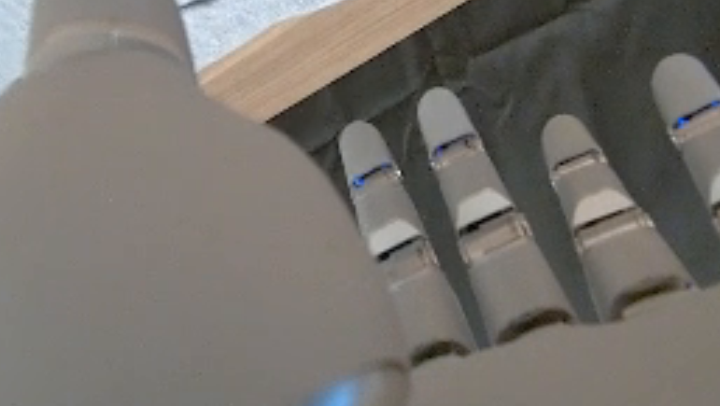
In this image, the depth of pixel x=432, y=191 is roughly 56.8 cm.
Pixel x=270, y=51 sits 46.6 cm from the camera.
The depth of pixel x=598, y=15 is 49.7 cm.
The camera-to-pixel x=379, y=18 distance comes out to 49.3 cm.
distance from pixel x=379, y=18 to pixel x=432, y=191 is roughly 15.6 cm
